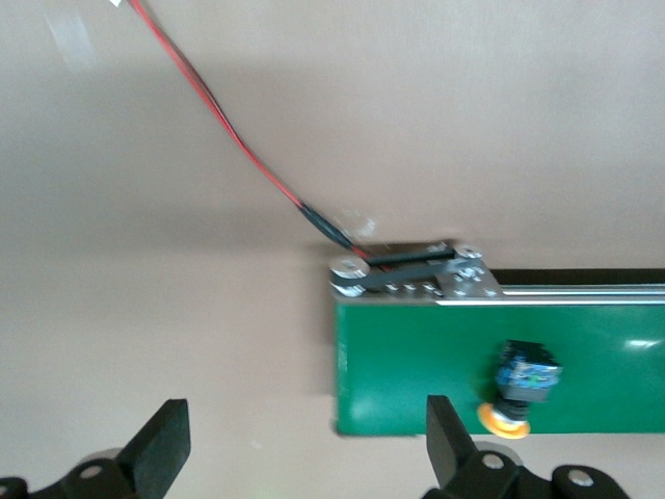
> Can you tell how far the spot at (145, 353) is from the camera? Answer in millimetres. No need to be exact.
420 millimetres
> Can you tell how far the spot at (258, 457) is from the camera? Answer in millimetres. No need to be exact.
497 millimetres
> Can you tell how far the spot at (55, 70) is from the camera? Answer in millimetres. No need to be exact.
295 millimetres
> Can you tell how far the spot at (288, 186) is from the camera? Answer in millimetres. No need to be exact.
339 millimetres
